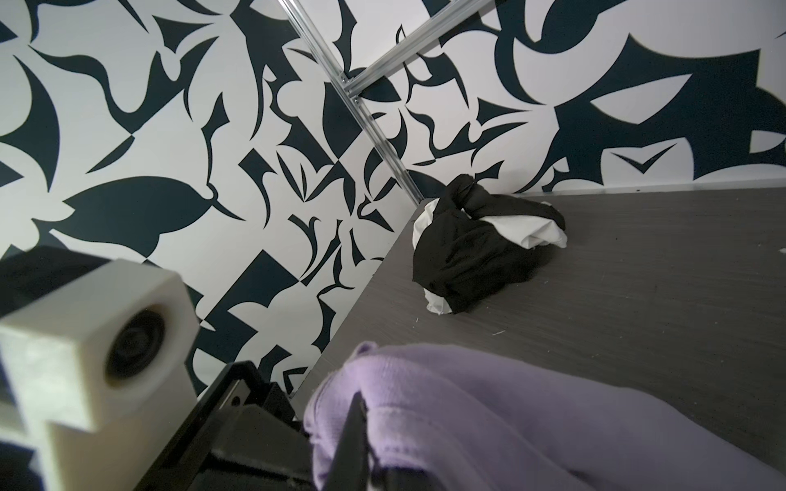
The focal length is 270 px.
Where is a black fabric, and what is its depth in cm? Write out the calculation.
Position in the image: (468, 261)
Edges: (435, 207), (526, 278)
Apparent size = sqrt((526 - 435)**2 + (278 - 207)**2) = 115 px
Real size ~ 22.2 cm
Distance = focal length * real size / apparent size = 270 * 22.2 / 115 = 52.1 cm
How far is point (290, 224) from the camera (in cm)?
76.4
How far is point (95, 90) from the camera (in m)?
0.522
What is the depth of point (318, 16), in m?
0.689
